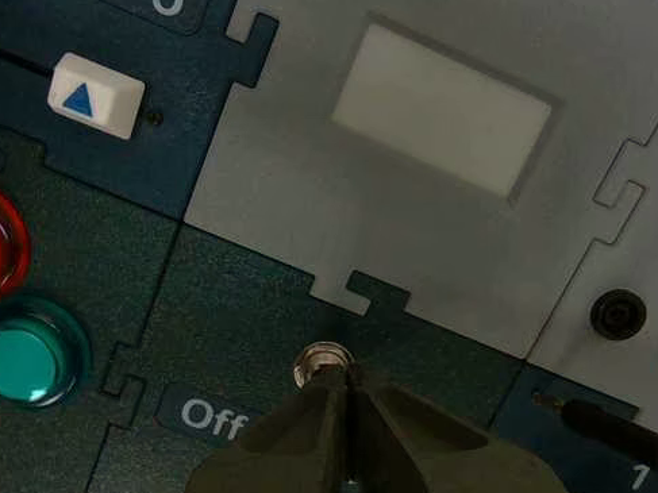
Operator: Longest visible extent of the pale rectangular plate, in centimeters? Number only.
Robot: 5.0
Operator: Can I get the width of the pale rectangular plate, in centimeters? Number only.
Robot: 2.5
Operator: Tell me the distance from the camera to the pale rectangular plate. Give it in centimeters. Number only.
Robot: 14.3
